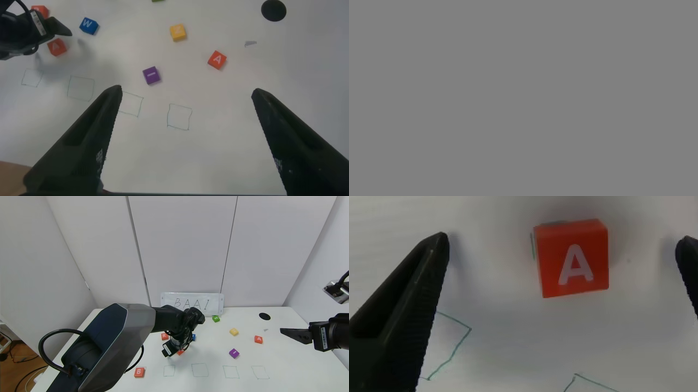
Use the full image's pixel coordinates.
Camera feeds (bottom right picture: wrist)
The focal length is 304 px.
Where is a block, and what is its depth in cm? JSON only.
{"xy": [569, 257], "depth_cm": 12.6}
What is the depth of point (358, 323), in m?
0.080
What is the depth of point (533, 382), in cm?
16.9
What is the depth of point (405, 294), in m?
0.088
